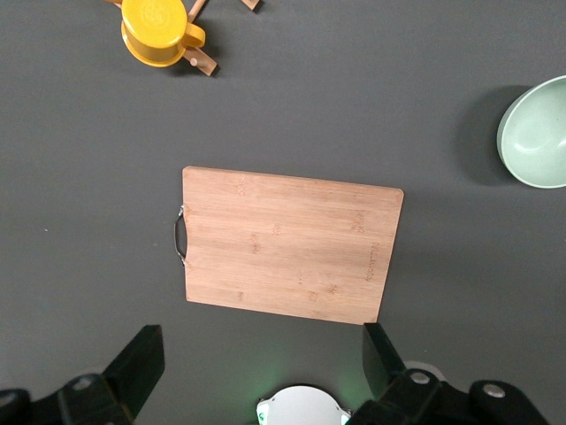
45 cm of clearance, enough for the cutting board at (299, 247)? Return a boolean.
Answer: true
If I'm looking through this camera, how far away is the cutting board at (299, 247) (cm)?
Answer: 54.1 cm
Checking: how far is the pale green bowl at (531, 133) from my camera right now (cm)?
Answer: 45.2 cm
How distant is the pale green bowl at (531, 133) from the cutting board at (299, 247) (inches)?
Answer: 14.0 in
